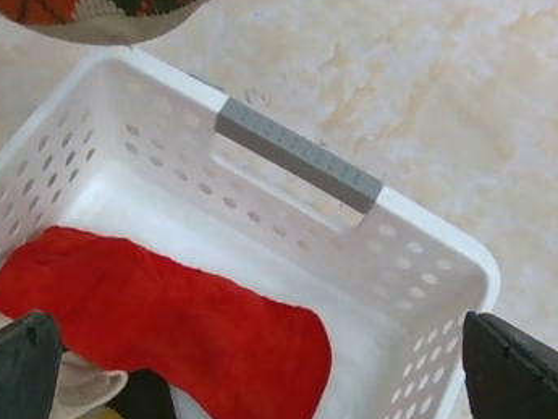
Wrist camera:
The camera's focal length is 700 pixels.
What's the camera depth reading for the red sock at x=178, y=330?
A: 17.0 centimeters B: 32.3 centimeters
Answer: B
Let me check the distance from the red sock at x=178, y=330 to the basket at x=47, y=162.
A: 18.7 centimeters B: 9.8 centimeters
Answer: B
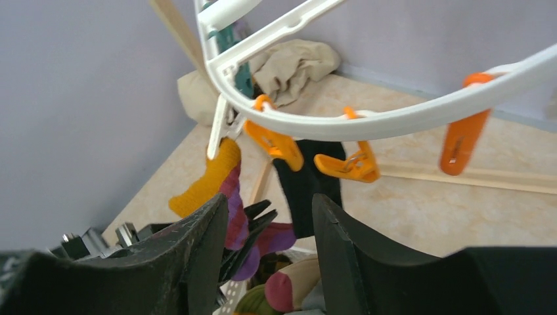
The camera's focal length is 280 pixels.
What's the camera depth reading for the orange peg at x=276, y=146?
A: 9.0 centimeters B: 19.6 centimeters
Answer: B
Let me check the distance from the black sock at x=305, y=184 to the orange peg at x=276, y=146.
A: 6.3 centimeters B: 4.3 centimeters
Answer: B
